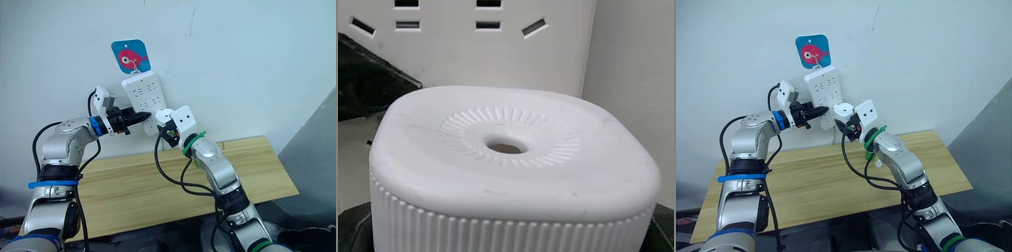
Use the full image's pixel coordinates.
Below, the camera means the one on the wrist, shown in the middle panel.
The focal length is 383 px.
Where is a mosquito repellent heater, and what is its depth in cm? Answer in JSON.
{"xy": [512, 228], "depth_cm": 6.1}
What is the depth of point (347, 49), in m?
0.113
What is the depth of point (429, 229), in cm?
6.3
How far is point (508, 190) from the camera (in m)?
0.062
